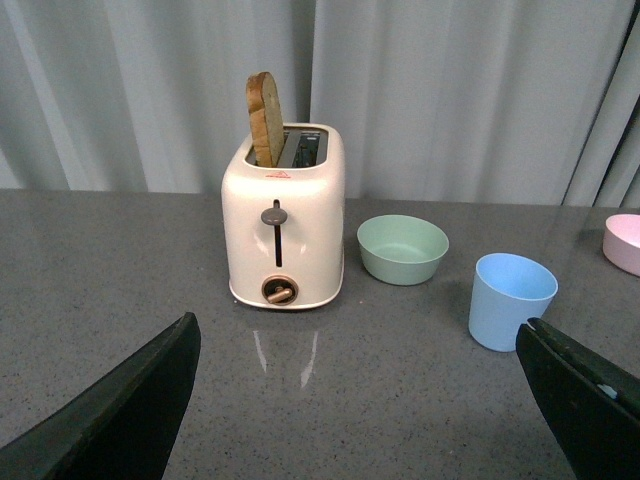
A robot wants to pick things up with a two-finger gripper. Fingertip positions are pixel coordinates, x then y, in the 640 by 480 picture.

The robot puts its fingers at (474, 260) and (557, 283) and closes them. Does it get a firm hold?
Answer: No

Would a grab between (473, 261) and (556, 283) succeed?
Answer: No

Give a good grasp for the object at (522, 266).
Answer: [[465, 282], [556, 311]]

